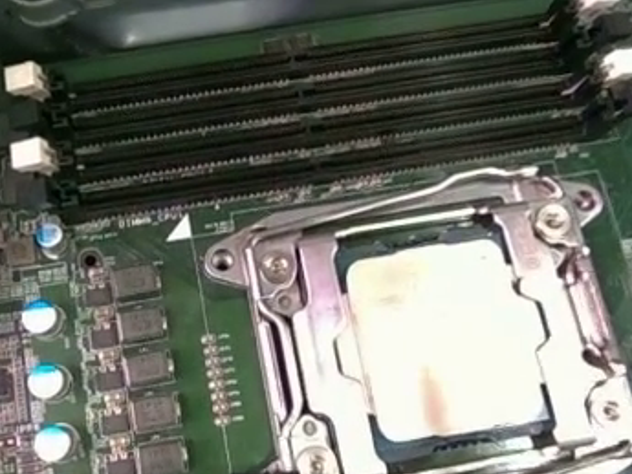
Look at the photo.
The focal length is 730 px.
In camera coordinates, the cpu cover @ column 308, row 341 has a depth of 0.171 m.
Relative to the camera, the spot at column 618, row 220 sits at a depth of 0.196 m.
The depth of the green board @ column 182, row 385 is 0.170 m.
